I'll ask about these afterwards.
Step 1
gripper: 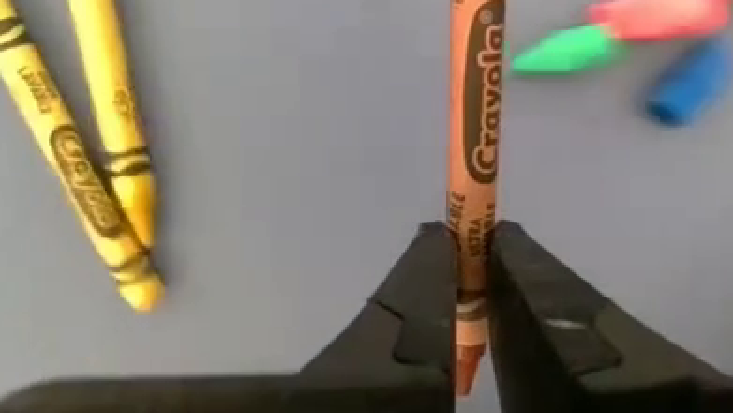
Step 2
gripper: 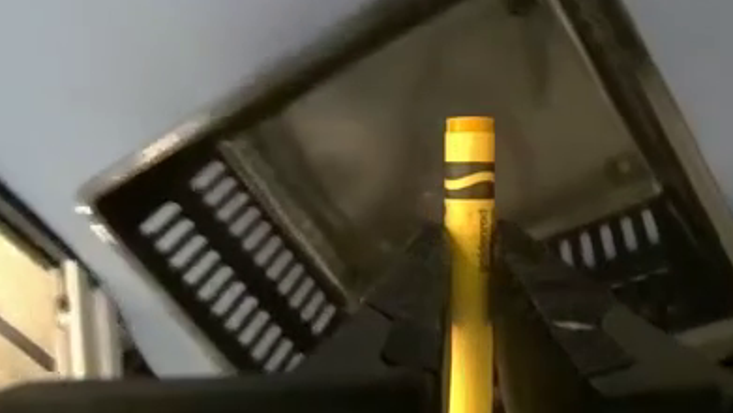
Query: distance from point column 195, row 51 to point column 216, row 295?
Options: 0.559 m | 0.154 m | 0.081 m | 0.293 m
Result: 0.081 m
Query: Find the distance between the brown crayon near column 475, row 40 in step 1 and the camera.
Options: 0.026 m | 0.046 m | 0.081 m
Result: 0.081 m
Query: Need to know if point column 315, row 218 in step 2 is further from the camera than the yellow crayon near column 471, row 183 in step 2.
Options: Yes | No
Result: Yes
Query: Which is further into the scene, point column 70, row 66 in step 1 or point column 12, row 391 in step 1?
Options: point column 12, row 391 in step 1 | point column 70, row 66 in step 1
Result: point column 12, row 391 in step 1
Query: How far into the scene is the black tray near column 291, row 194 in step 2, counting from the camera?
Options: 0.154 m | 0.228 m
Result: 0.228 m
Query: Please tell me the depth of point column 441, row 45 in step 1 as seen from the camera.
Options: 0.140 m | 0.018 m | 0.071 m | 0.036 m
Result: 0.140 m
